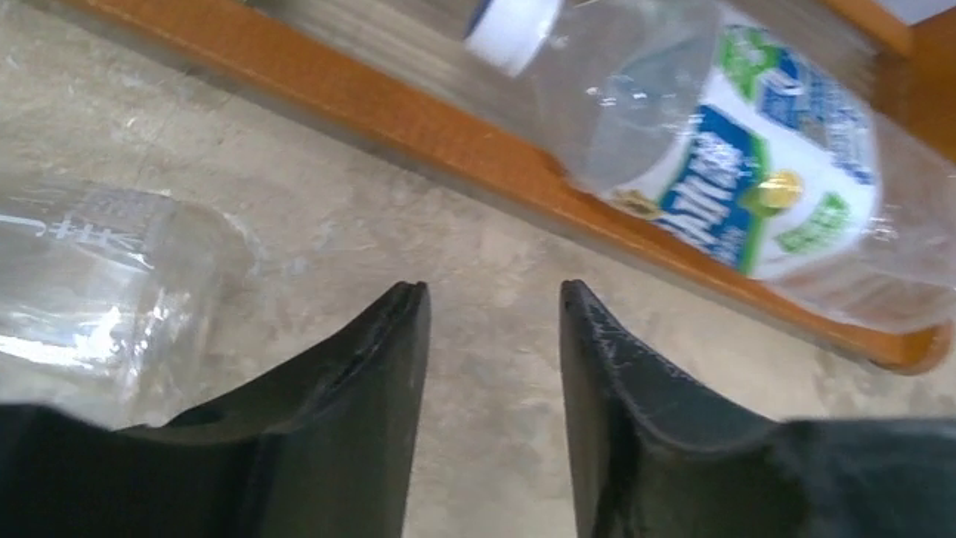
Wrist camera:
[request] From the camera's view, which side of the bottle seen at column 705, row 130 should I push, left or right, to slide it toward the white cap seen at column 522, row 5? Return JSON.
[reply] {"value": "right"}
[request] Is there more horizontal room between the bottle seen at column 705, row 130 and the right edge of the photo than between it and the left edge? Return JSON.
[reply] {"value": "no"}
[request] Rotate this image 180 degrees: would the bottle seen at column 705, row 130 then appear lower than the white cap seen at column 522, row 5? Return JSON.
[reply] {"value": "no"}
